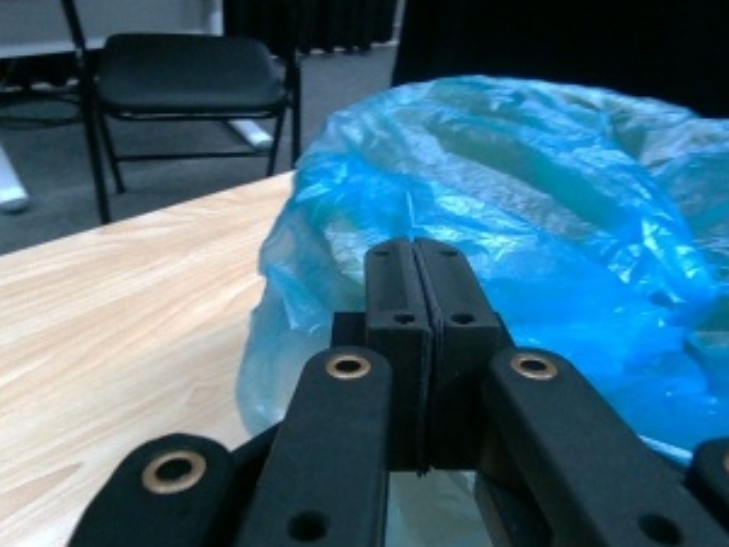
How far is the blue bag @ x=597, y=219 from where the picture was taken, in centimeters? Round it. 17cm
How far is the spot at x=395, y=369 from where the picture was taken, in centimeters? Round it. 8cm
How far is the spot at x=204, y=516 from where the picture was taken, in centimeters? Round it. 5cm
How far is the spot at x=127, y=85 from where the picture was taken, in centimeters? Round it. 100cm
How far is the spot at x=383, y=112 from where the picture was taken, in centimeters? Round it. 20cm
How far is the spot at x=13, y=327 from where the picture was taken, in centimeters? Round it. 34cm
